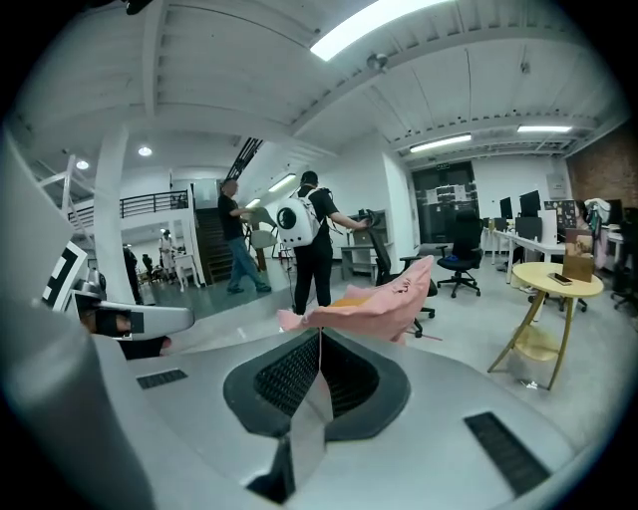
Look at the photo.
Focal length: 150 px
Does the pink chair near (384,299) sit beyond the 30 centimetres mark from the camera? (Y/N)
Y

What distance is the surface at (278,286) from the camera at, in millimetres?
2316

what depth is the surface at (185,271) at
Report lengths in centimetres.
299.4

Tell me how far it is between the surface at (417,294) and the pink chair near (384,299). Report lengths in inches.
4.8

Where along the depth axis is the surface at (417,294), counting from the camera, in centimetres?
39.9

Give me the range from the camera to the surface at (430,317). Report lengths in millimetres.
1356

